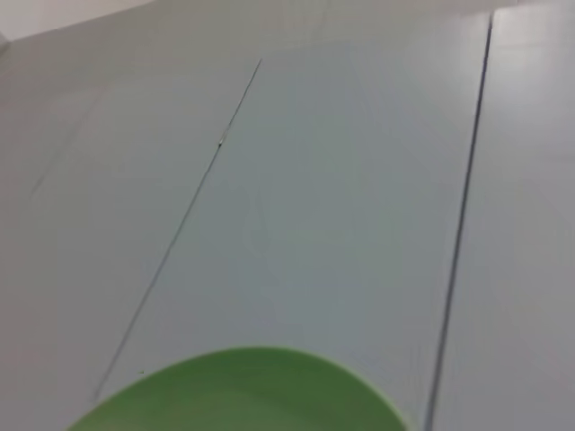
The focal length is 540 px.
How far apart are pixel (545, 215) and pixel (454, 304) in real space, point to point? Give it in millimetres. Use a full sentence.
Between pixel (545, 215) and pixel (454, 304), the distance is 135 mm.
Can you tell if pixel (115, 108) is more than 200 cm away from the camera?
No
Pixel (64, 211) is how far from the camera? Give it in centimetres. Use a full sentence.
Seen from the camera, pixel (64, 211) lies at a depth of 85.0 cm.
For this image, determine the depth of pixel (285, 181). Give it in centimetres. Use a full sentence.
Pixel (285, 181) has a depth from the camera of 72.2 cm.
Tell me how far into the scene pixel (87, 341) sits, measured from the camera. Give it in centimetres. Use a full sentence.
Measured from the camera, pixel (87, 341) is 64.9 cm away.
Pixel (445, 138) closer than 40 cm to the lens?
No
